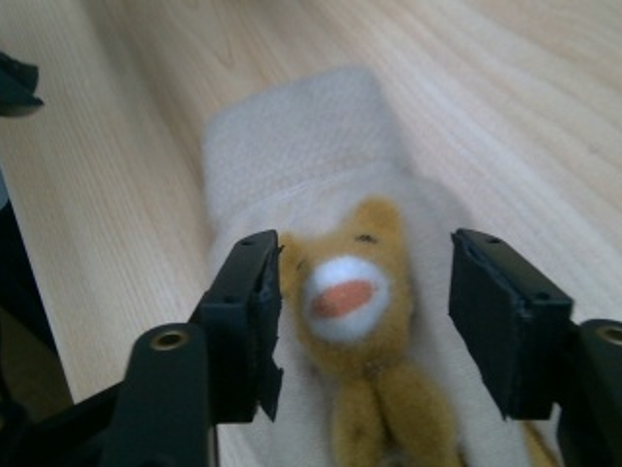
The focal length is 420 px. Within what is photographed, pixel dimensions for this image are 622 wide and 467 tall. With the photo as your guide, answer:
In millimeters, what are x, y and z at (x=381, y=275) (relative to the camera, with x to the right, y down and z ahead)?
(18, 10, 105)

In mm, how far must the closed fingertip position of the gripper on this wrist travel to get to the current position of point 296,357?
35

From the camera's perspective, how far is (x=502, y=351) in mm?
72

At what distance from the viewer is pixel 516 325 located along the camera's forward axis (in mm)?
68

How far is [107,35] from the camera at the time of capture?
9.36 inches

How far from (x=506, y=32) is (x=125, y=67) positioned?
0.638ft

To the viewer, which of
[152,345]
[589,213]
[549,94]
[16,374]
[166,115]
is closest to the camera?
[152,345]

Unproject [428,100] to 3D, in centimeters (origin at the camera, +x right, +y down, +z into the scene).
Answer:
(5.4, -6.1, 19.1)

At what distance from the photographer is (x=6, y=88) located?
0.105 m

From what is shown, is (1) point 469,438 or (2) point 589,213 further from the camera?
(2) point 589,213

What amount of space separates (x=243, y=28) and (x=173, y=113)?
6.0cm

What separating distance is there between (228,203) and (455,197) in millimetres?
92

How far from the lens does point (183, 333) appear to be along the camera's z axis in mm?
68

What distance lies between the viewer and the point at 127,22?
239 millimetres

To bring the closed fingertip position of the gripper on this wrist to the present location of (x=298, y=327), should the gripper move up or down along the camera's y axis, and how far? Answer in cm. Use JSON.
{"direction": "down", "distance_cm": 1.7}

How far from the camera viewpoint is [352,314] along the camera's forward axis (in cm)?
10.0

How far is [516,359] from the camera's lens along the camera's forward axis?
0.225ft

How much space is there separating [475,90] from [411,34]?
0.045m

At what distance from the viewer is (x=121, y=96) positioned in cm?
22.1

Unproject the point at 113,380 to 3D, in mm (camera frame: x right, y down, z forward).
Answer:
(-78, 58, 171)

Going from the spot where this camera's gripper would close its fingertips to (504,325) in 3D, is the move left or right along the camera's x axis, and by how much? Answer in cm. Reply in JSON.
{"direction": "right", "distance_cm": 2.0}

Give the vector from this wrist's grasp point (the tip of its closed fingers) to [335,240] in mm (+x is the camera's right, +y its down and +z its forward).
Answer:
(-7, -5, 1)

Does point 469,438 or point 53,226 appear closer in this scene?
point 469,438

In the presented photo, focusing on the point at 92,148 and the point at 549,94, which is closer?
the point at 549,94

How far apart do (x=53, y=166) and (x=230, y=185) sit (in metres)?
0.118

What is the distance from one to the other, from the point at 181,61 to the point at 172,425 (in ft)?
0.694

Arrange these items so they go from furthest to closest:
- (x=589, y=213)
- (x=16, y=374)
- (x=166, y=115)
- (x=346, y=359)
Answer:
(x=16, y=374) > (x=166, y=115) > (x=589, y=213) > (x=346, y=359)
